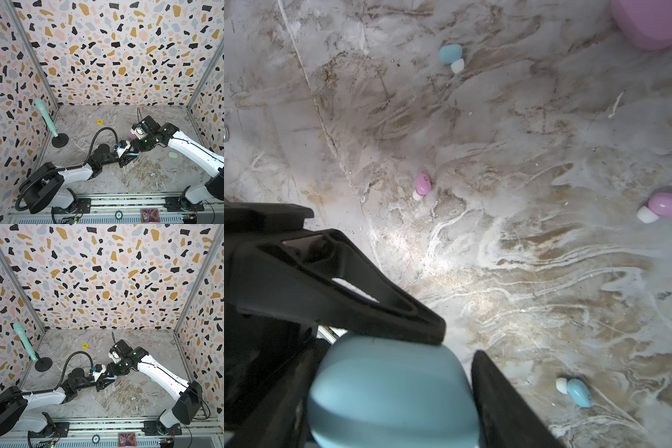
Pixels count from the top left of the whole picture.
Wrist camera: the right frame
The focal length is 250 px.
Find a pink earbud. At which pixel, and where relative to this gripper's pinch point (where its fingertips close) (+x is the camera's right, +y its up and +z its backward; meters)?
[422,184], offset (-0.007, 0.089, -0.171)

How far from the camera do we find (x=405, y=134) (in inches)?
10.74

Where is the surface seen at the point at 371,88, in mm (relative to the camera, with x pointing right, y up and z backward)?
(-89, 146, -274)

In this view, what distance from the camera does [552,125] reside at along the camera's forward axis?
24.0 cm

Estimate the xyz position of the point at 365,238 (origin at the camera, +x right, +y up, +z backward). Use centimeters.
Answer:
(-10.8, -1.8, -30.7)

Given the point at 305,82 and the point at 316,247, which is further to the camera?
the point at 305,82

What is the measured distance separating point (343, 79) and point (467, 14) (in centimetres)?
14.9

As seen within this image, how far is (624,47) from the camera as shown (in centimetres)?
22.1

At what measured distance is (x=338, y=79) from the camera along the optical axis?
283 mm

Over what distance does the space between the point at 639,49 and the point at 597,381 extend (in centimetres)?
25.9

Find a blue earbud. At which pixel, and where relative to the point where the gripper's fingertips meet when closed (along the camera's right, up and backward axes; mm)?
[577,391], offset (133, -91, -165)

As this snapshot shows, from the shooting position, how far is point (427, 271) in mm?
291

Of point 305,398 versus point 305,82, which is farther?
point 305,82

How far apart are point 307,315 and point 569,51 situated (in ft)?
0.862

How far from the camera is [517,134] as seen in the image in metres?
0.247

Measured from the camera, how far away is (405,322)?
9.8 centimetres

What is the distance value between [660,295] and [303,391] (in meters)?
0.269

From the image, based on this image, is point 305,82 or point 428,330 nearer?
point 428,330

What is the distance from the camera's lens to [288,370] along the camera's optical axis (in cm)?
7.2
